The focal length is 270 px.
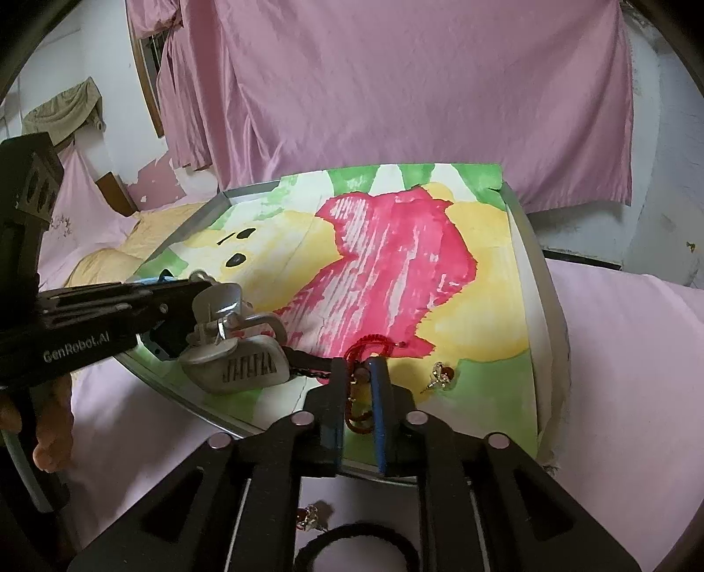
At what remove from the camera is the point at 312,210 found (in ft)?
0.89

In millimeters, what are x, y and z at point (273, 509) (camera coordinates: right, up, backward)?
(-17, -46, -43)

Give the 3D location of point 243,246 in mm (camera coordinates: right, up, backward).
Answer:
(-113, 52, -259)

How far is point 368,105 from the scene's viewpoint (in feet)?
2.26

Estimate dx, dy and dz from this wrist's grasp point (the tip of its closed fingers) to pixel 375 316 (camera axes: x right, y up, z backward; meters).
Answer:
(0.012, 0.024, -0.037)

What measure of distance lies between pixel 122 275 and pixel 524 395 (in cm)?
146.2

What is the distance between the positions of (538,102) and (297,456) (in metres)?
0.97

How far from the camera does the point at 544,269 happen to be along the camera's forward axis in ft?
0.42

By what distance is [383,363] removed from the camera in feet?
0.38

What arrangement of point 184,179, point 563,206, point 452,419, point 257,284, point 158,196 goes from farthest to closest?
1. point 158,196
2. point 184,179
3. point 563,206
4. point 257,284
5. point 452,419

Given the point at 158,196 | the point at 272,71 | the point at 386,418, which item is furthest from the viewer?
the point at 158,196

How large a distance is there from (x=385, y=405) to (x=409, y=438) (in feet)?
0.05

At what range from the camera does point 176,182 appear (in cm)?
141.4

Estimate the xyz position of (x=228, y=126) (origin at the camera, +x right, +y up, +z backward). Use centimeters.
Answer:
(-45.0, 61.2, -75.3)

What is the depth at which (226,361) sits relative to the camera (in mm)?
127

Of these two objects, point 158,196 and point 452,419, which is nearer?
point 452,419

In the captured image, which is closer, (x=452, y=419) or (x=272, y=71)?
(x=452, y=419)

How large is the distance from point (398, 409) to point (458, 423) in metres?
0.04

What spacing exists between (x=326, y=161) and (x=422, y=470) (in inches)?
35.31

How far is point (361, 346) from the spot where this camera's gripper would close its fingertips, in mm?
22

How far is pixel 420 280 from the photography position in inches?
7.20

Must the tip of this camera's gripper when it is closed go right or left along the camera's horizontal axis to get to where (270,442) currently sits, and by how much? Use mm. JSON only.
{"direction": "left", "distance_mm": 24}

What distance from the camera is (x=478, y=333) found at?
0.14 metres

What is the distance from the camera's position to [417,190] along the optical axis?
23.8cm

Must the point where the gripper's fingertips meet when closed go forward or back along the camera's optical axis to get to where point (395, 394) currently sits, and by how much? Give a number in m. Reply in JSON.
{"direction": "back", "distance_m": 0.034}

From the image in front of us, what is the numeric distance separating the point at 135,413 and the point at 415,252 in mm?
255

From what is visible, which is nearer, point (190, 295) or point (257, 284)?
point (190, 295)
